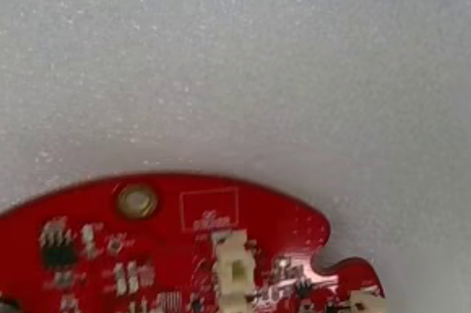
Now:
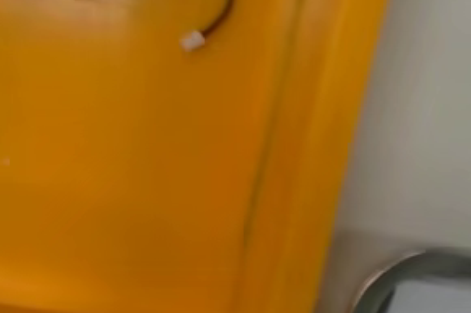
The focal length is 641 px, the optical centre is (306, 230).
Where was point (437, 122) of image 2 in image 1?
out of view
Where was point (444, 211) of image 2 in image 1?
out of view
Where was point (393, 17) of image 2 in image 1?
out of view
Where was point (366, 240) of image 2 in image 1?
out of view
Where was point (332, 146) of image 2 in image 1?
out of view
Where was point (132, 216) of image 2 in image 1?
out of view
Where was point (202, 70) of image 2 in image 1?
out of view
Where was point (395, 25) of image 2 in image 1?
out of view
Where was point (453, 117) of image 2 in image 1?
out of view
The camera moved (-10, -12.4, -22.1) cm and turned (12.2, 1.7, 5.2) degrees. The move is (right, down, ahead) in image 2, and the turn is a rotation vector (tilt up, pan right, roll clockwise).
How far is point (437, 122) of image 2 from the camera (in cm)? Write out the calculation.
Match in image 1: out of view, so can't triangulate
Depth by eye ≈ 29.4 cm
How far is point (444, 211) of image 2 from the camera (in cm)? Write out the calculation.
Match in image 1: out of view, so can't triangulate
Depth by eye ≈ 30.4 cm
